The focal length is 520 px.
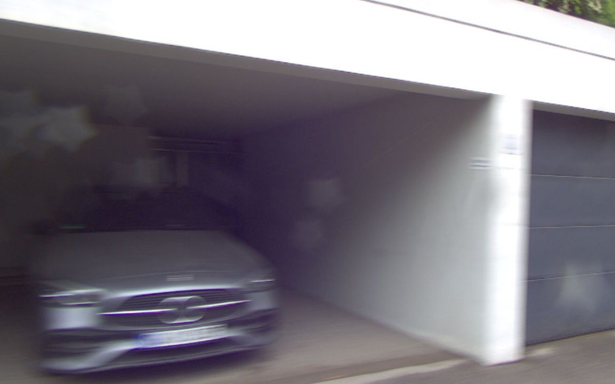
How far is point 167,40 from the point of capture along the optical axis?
10.3ft

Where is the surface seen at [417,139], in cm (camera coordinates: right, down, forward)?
(109, -50, 515)

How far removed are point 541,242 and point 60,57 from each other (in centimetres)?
466

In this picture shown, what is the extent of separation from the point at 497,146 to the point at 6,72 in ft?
15.0

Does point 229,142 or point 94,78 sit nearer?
point 94,78

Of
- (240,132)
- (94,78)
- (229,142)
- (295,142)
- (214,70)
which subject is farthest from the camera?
(229,142)

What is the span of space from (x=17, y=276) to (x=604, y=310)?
765 cm

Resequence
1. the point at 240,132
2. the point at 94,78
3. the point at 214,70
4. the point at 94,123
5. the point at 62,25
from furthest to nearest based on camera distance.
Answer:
the point at 240,132
the point at 94,123
the point at 94,78
the point at 214,70
the point at 62,25

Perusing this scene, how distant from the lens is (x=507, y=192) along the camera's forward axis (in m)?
4.42

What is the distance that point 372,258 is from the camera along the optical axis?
5862 mm

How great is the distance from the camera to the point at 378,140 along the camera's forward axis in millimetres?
5722

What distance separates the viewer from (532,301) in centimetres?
506

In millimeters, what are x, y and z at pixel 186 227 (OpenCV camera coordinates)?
(-1070, 307, 4690)

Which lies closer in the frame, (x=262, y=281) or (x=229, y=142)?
(x=262, y=281)

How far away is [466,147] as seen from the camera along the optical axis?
4555 millimetres

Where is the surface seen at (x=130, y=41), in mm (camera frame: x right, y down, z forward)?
(-1042, -855, 3177)

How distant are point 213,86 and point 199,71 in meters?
0.67

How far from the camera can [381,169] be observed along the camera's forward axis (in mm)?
5643

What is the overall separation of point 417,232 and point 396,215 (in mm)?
374

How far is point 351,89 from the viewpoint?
5.72m

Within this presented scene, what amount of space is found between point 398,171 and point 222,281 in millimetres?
2414

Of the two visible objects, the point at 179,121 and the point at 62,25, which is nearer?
the point at 62,25

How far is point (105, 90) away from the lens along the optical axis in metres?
5.89
